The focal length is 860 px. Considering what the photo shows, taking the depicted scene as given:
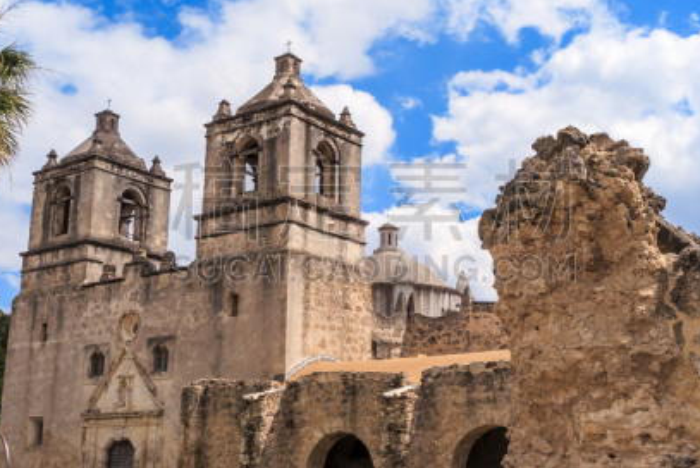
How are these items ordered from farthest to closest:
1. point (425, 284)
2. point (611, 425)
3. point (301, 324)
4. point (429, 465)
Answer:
1. point (425, 284)
2. point (301, 324)
3. point (429, 465)
4. point (611, 425)

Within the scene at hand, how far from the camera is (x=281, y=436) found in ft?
68.7

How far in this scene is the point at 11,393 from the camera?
33145mm

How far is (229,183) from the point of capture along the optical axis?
1171 inches

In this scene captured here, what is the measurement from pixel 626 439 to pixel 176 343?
2390 centimetres

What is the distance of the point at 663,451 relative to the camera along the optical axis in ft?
19.5

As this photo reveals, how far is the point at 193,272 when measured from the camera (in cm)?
2875

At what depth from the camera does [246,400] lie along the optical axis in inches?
834

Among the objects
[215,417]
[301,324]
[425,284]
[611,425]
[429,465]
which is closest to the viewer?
[611,425]

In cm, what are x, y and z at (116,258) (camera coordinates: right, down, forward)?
(-925, 100, 3428)

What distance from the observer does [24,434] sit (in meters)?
32.1

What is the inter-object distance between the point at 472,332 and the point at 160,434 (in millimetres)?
10492

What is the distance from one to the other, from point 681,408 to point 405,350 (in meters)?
23.8

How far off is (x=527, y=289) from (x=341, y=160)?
23914mm

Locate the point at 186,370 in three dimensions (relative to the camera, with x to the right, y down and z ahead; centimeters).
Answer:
(-530, 445, 2812)

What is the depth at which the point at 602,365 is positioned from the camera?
6266mm

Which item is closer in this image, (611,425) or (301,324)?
(611,425)

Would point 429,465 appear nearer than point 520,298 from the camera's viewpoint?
No

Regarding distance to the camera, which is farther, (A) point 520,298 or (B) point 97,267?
(B) point 97,267

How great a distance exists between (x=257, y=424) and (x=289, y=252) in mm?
7198

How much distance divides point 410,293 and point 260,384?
2143 centimetres

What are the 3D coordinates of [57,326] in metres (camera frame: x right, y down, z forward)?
(-10.96, 3.46, 32.57)

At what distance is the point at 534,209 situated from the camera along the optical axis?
6715 millimetres
